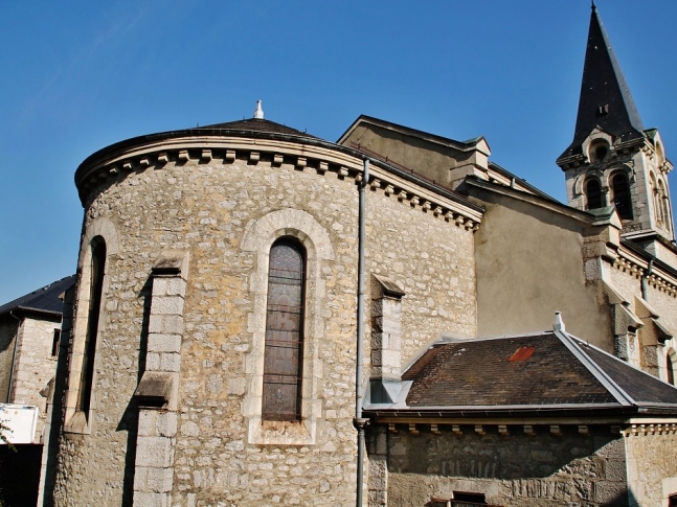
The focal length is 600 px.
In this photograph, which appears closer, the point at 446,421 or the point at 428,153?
the point at 446,421

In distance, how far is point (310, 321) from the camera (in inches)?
423

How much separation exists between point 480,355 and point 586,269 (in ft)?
11.8

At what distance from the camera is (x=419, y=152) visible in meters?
16.1

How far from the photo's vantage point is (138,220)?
11.1 meters

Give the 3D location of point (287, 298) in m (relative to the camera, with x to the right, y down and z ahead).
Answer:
(-0.94, 0.82, 10.94)

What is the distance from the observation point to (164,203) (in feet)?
35.9

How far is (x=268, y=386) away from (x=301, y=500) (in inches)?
76.6

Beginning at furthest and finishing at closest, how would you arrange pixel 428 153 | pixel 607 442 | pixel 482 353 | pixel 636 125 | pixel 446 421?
1. pixel 636 125
2. pixel 428 153
3. pixel 482 353
4. pixel 446 421
5. pixel 607 442

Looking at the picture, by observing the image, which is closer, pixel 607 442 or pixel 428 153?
pixel 607 442

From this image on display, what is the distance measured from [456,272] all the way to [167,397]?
7098 mm

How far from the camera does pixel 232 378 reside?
33.0ft

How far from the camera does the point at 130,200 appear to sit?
11284 millimetres

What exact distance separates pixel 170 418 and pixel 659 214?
25.6 m

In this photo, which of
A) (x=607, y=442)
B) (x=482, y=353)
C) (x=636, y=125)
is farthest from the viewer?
(x=636, y=125)

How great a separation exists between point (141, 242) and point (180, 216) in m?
0.88

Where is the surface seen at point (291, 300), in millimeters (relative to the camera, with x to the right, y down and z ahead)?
(-862, 862, 10955)

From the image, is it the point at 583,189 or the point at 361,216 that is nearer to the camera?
the point at 361,216

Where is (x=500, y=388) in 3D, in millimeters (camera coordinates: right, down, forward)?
(2601, 2165, 9587)

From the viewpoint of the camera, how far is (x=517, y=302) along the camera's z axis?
1363cm

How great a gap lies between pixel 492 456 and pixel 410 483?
167 cm

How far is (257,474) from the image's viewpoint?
9.75 meters

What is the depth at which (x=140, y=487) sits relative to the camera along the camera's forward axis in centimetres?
934
